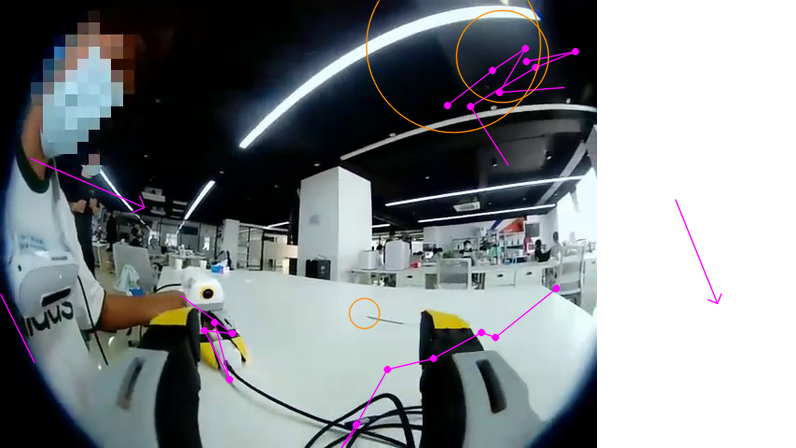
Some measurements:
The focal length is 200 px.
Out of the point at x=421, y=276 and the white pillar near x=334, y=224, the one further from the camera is the white pillar near x=334, y=224.
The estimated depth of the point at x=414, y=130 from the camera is 2.37 meters.
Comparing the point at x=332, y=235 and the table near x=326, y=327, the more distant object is the point at x=332, y=235.
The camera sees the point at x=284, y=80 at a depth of 1.89 meters.
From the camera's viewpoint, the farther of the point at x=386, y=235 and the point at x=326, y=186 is the point at x=386, y=235.
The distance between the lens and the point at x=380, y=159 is 3.49 meters.
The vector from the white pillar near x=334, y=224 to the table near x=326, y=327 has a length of 3.01 meters.
